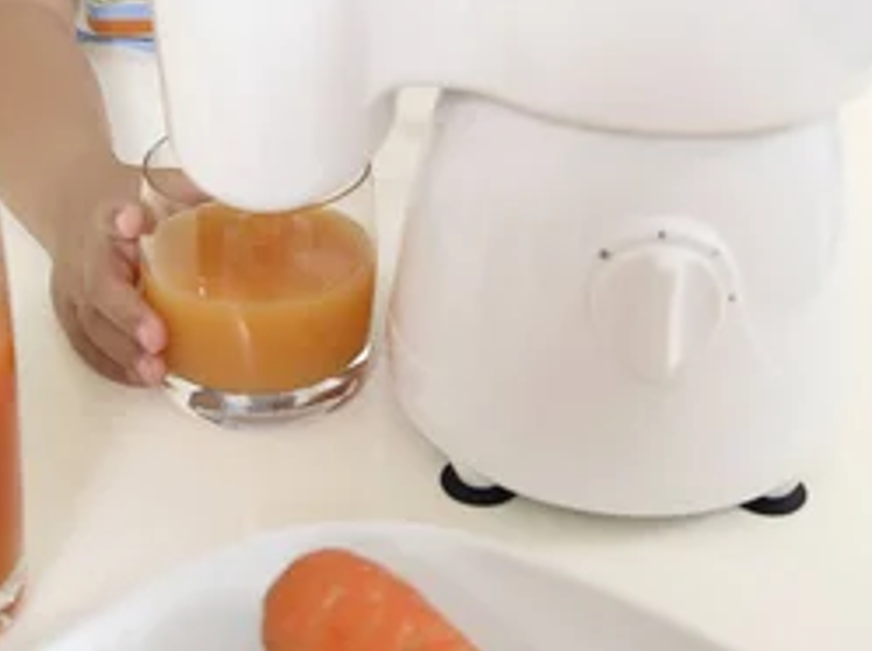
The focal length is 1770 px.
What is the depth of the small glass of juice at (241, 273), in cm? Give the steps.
Endpoints: (169, 144), (169, 387)
Actual size ≈ 10.1 cm
Apparent size = 387 - 144 = 243 px
Depth = focal length * actual size / apparent size = 1770 * 10.1 / 243 = 73.6 cm
